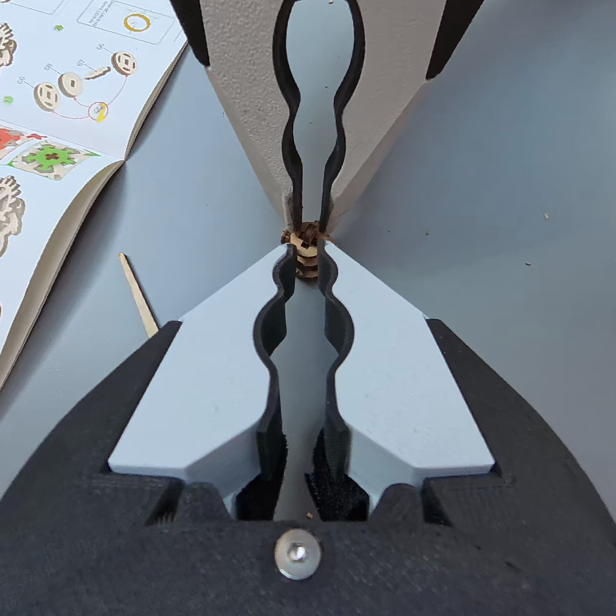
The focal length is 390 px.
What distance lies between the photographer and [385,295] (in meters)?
0.104

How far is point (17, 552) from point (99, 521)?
0.010 metres

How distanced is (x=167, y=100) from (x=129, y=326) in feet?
0.380

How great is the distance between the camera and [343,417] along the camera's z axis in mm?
74

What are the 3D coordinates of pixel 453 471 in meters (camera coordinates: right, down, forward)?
(0.024, 0.026, 0.066)

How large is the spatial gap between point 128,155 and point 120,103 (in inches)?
1.06

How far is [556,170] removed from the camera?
186 mm

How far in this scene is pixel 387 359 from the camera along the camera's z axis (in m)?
0.085

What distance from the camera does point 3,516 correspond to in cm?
6.1

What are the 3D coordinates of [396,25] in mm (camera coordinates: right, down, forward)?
(23, -73, 95)

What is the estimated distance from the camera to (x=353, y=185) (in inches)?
5.14

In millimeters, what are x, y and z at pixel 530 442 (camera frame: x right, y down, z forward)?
(39, 23, 69)

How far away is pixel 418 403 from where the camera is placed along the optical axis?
0.249 ft

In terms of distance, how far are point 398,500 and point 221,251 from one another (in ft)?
0.451

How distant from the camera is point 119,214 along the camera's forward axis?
17.8cm

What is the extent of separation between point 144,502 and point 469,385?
0.201ft

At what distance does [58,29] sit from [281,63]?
6.77 inches

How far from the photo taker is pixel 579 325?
17.1cm
